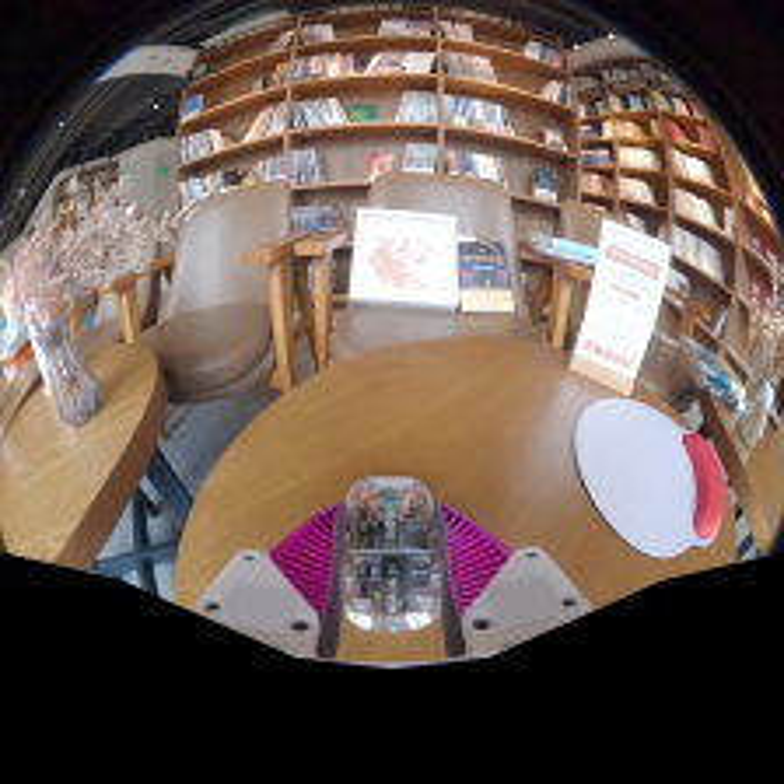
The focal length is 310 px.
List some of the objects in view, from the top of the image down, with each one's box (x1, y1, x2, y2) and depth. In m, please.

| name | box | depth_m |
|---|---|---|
| book | [402, 144, 438, 175] | 1.331 |
| book | [368, 150, 396, 182] | 1.524 |
| book | [532, 168, 556, 203] | 1.429 |
| brown leather chair | [329, 172, 542, 360] | 0.804 |
| brown leather chair | [112, 182, 294, 402] | 0.699 |
| white sign card | [350, 206, 458, 308] | 0.802 |
| white sign card | [570, 220, 672, 396] | 0.271 |
| book | [458, 242, 514, 312] | 0.792 |

